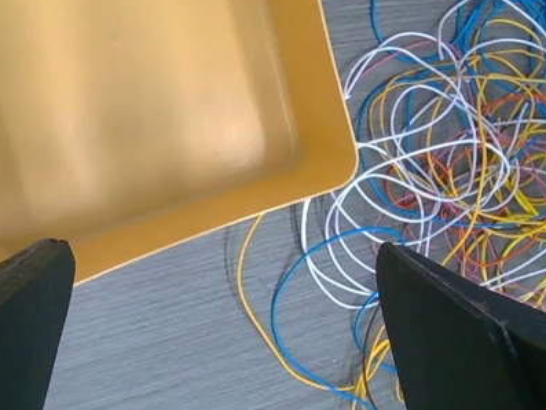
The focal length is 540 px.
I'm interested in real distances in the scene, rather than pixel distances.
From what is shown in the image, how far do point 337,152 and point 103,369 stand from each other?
0.570ft

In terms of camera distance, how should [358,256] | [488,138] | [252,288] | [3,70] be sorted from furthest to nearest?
1. [488,138]
2. [358,256]
3. [252,288]
4. [3,70]

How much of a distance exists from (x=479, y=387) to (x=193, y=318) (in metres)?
0.239

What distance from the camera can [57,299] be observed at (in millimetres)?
130

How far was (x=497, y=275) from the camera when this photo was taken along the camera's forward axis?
412mm

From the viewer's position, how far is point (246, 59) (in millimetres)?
300

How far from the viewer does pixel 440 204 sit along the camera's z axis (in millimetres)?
377

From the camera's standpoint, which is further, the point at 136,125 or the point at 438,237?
the point at 438,237

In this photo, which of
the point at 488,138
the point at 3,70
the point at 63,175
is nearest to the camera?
the point at 3,70

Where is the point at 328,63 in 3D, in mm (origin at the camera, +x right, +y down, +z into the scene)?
(26, -68, 262)

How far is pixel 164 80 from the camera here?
28.1 cm

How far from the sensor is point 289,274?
1.104 feet

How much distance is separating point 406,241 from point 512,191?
94 millimetres

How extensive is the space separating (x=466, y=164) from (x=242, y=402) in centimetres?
21.9

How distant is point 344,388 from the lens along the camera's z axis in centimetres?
36.7

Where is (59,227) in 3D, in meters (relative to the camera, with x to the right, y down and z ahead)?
(-0.109, 0.012, 0.270)

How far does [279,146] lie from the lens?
317 millimetres

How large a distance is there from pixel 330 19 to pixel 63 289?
24.4 centimetres

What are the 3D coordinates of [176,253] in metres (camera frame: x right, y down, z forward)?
(-0.054, 0.027, 0.302)

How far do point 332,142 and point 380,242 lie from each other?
3.52 inches

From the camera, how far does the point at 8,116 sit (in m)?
0.251

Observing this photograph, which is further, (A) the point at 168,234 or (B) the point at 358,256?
(B) the point at 358,256
